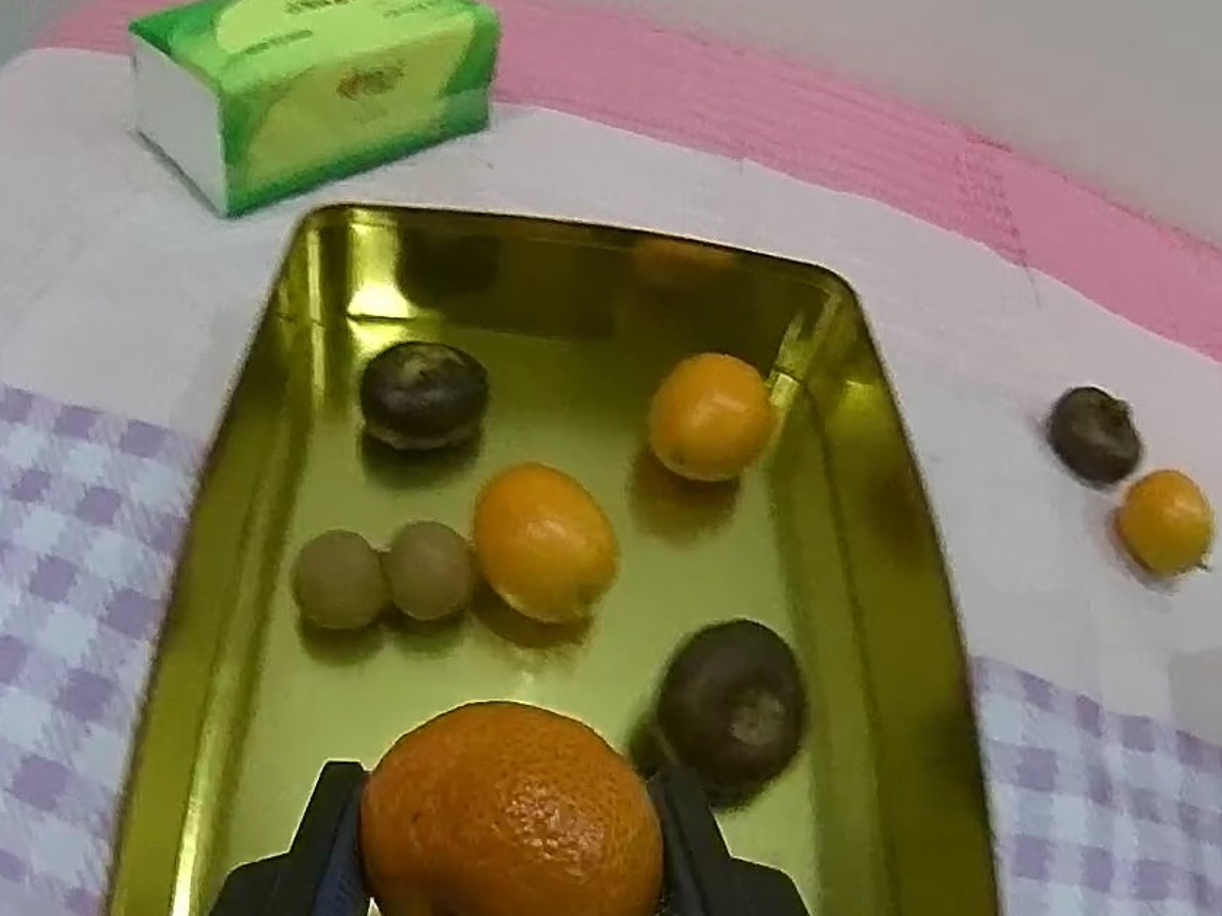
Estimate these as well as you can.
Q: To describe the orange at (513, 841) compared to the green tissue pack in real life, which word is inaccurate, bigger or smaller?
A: Bigger
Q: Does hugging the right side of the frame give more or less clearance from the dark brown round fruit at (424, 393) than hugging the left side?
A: More
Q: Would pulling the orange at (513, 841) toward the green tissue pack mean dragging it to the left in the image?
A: Yes
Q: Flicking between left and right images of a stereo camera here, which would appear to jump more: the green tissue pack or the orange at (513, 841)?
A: The orange
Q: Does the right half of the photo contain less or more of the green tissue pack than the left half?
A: Less
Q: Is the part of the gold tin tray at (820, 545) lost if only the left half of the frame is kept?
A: Yes
